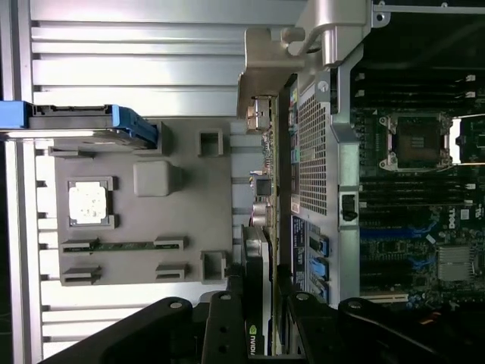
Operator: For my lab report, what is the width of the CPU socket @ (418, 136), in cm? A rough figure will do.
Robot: 8 centimeters
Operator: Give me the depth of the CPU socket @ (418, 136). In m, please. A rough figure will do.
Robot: 0.38 meters
